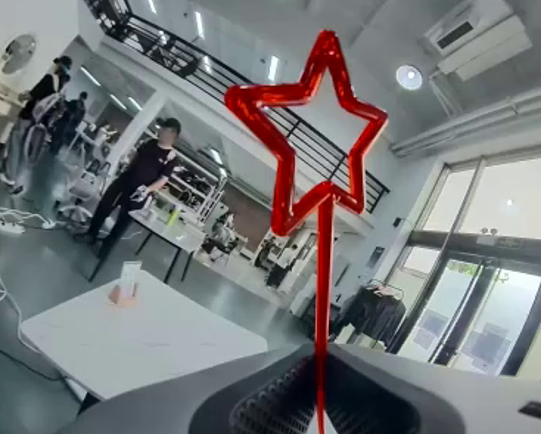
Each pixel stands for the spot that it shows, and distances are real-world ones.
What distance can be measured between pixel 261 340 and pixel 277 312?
11.086ft

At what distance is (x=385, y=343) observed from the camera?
259.4cm

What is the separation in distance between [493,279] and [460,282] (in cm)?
47.7

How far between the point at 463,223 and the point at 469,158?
153.6 cm

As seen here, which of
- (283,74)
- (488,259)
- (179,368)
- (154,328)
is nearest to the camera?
(179,368)

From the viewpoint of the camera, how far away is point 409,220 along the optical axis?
3.629 m

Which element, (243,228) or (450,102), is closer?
(450,102)

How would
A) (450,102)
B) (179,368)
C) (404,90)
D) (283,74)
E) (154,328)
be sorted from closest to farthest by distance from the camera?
(179,368)
(154,328)
(450,102)
(404,90)
(283,74)

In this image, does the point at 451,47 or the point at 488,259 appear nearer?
the point at 488,259

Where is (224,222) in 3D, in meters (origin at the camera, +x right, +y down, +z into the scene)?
(-1.258, 0.135, 6.190)

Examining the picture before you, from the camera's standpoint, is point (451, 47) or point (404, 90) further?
point (404, 90)

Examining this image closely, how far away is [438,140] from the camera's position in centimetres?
364.2

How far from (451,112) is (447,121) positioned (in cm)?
28.9

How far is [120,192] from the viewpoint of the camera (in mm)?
2211

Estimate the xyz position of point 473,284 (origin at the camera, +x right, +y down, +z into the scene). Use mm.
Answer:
(2528, 820, 2005)

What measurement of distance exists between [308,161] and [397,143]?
226.0cm

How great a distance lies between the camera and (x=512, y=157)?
2319 mm

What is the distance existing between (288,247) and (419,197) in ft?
13.049

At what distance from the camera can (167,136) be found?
2299 millimetres

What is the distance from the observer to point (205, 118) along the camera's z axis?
4.277 m

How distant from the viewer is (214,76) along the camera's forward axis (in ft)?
16.694

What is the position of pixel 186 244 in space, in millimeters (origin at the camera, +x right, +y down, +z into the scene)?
(-772, 240, 2024)

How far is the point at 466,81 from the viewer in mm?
2962
